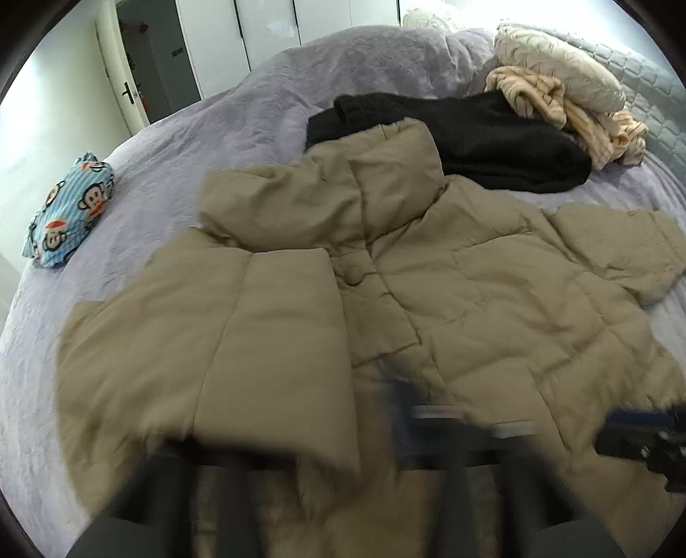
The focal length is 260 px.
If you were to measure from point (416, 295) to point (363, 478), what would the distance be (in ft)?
0.40

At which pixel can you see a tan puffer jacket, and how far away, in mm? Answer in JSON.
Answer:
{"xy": [471, 300], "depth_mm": 171}

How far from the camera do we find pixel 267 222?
19.1 cm

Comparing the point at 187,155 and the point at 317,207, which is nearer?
the point at 317,207

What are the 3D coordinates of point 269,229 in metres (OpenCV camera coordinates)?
(-0.057, -0.048, 0.192)

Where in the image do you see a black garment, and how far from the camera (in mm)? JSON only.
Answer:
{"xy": [471, 137], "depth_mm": 293}

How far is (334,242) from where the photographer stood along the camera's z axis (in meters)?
0.20

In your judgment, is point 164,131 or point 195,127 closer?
point 195,127

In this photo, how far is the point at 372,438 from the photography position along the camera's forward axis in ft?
0.36

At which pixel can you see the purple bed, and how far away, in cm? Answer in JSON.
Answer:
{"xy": [214, 128], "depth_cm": 44.5}

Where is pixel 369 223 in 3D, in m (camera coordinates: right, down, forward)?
(0.020, -0.054, 0.203)

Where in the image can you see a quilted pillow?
(557,59)

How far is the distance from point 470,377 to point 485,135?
34.2 cm

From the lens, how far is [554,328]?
0.14 m

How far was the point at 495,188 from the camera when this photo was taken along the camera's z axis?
28.2 cm

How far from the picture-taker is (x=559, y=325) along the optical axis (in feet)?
0.48

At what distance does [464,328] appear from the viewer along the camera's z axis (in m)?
0.16

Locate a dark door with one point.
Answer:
(154, 77)

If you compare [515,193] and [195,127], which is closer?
[515,193]

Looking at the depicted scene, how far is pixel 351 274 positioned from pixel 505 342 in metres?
0.12

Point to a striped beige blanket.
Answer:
[578,115]

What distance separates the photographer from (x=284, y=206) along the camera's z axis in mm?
193

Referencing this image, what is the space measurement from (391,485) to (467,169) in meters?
0.33
